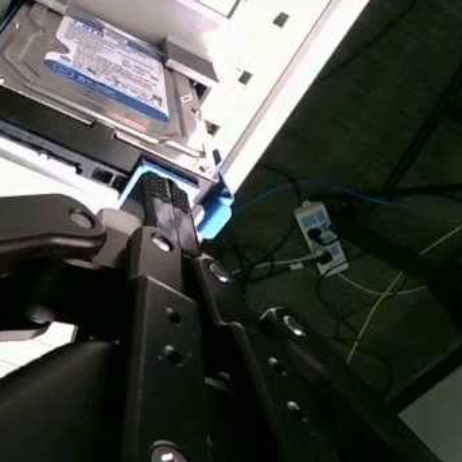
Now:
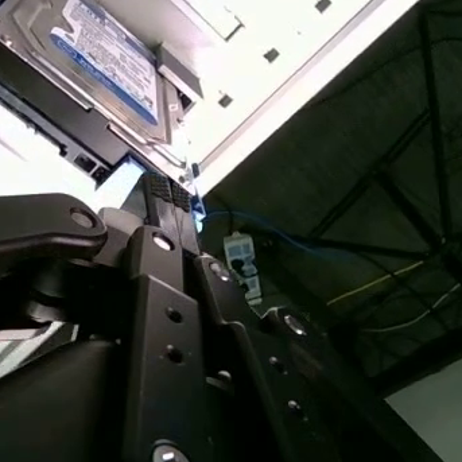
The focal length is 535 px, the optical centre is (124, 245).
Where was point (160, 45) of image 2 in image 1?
[165, 39]
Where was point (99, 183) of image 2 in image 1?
[120, 192]
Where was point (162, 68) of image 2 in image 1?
[169, 62]
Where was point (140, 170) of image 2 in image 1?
[155, 170]
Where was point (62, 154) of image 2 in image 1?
[78, 172]
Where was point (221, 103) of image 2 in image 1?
[241, 80]
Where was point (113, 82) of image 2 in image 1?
[117, 90]
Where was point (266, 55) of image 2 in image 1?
[275, 21]
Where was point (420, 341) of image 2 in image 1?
out of view
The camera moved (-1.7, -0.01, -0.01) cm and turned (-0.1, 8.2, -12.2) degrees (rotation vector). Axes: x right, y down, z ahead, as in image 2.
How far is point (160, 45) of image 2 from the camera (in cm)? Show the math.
Same point in image 1: (165, 39)
Lens distortion: small
With the camera's turn undone = (165, 39) rotated by (0.1, -8.2, 12.2) degrees = (131, 44)
Shift in x = 131 − 160 = -29 px
Pixels from centre = 131 − 124 = 7 px
Depth = (focal length × move right − pixels from centre × move ahead) / shift = (535 × (-1.7) − 7 × (-0.01)) / (-29) = (-909.5 − (-0.07)) / (-29) = -909.43 / (-29) = 31.4 cm
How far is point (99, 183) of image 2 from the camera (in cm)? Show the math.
Same point in image 1: (120, 192)
Lens distortion: small
With the camera's turn undone = (120, 192) rotated by (0.1, -8.2, 12.2) degrees = (55, 183)
Shift in x = 55 − 99 = -44 px
Pixels from centre = 55 − 124 = -69 px
Depth = (focal length × move right − pixels from centre × move ahead) / shift = (535 × (-1.7) − (-69) × (-0.01)) / (-44) = (-909.5 − 0.69) / (-44) = -910.19 / (-44) = 20.7 cm
